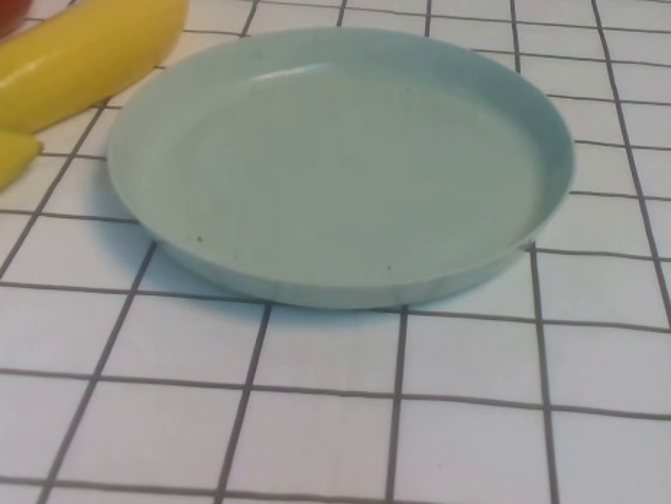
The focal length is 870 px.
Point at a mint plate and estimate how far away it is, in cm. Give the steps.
Position in the image: (339, 161)
Edges: (107, 160), (571, 176)
Size in pixels = √((571 - 107)² + (176 - 160)²) = 464 px
Real size ≈ 18.7 cm
Depth = focal length × real size / size in pixels = 870 × 18.7 / 464 = 35.1 cm
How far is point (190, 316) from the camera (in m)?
0.310
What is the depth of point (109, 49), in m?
0.393
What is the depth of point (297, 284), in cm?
30.2
